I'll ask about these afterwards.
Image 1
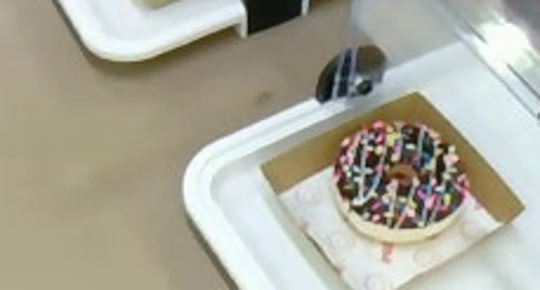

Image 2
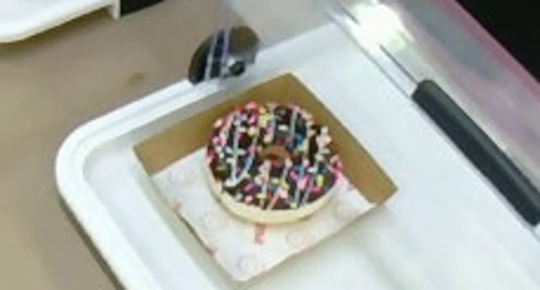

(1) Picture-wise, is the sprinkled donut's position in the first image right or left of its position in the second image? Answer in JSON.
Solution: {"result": "right"}
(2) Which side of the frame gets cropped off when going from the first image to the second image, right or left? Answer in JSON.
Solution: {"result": "left"}
